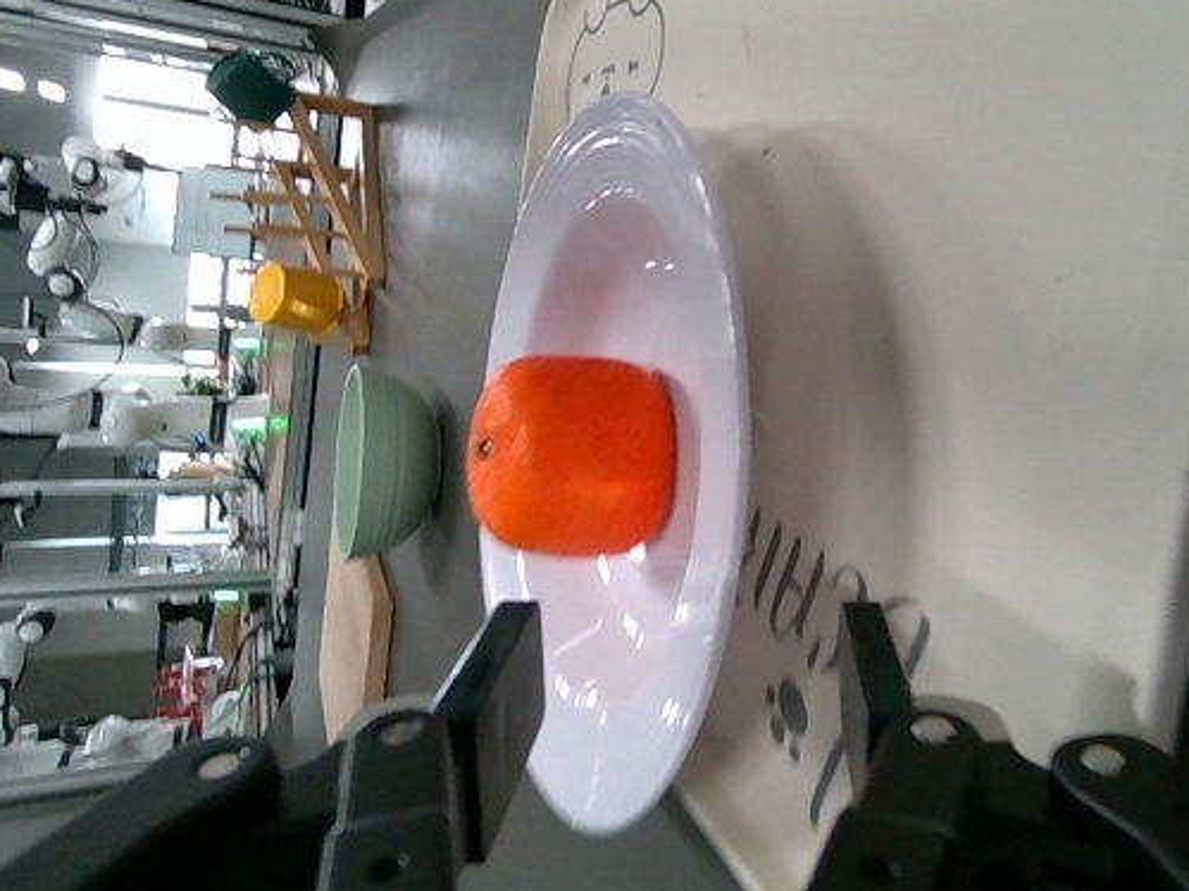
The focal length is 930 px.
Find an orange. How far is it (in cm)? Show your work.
Position in the image: (570, 434)
Opposite edges: (468, 450), (673, 461)
Size in the image = sqrt((673 - 468)^2 + (461 - 450)^2) = 205 px
Physical size: about 6.5 cm
Depth = focal length * physical size / size in the image = 930 * 6.5 / 205 = 29.5 cm
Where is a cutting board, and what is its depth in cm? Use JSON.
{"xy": [358, 601], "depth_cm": 81.2}
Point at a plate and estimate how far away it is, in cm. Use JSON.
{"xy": [618, 272], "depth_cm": 32.9}
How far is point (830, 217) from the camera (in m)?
0.236
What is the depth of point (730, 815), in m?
0.246
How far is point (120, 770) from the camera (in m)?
1.420
